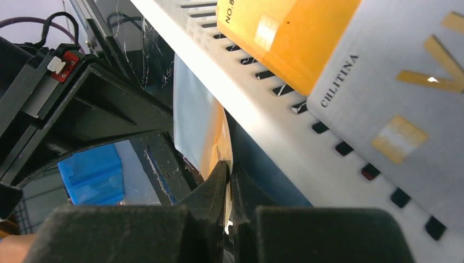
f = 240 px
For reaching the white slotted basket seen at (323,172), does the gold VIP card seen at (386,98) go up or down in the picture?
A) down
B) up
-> A
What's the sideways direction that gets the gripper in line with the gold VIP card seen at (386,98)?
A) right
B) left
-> A
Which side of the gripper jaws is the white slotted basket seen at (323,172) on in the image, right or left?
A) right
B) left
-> A
